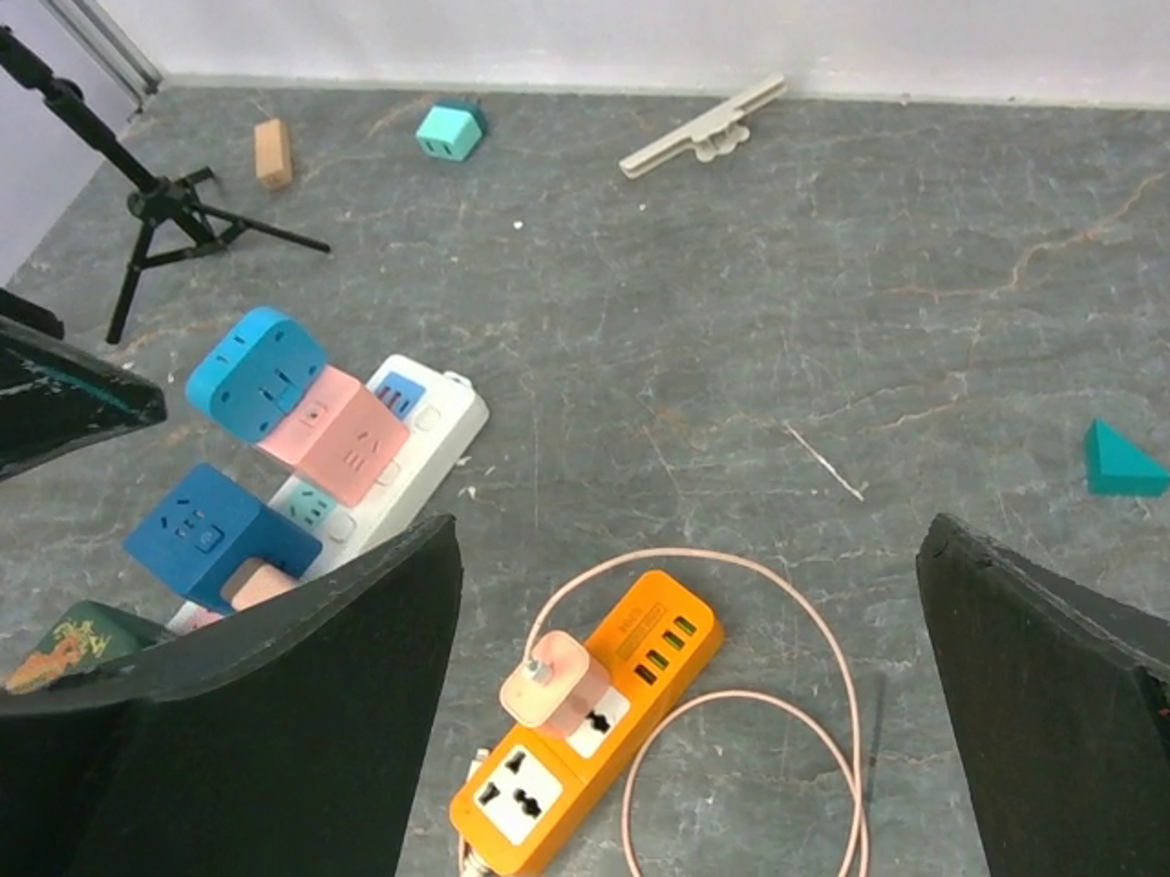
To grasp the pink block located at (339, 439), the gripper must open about 6.3 centimeters.
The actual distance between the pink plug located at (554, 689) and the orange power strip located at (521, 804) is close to 6.7 centimeters.
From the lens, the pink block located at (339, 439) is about 44.3 centimeters away.
